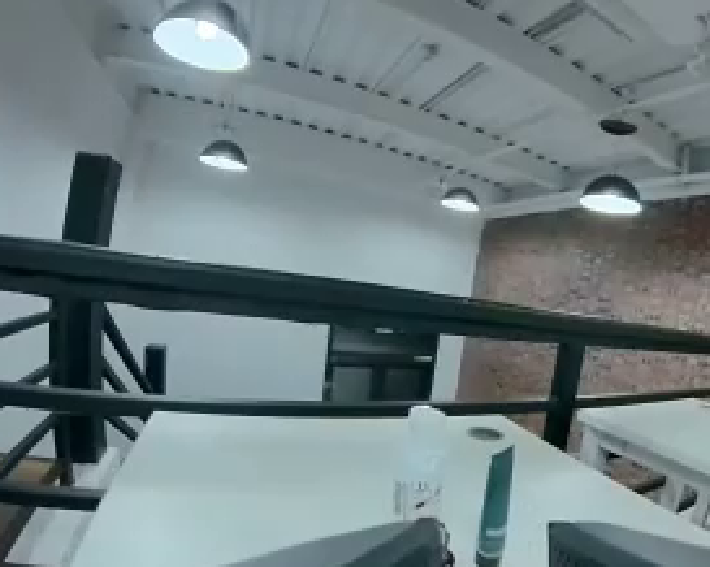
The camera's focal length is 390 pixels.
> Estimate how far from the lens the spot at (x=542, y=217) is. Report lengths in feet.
Depth: 17.9 feet.
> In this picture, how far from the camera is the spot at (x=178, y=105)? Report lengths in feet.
Estimated at 17.5 feet.
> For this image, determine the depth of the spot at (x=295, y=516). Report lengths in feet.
1.2 feet or so.
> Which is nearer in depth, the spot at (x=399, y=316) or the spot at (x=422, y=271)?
That's the spot at (x=399, y=316).
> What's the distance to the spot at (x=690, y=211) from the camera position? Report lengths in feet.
Approximately 10.2 feet.
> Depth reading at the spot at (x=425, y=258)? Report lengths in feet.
Looks like 20.7 feet.
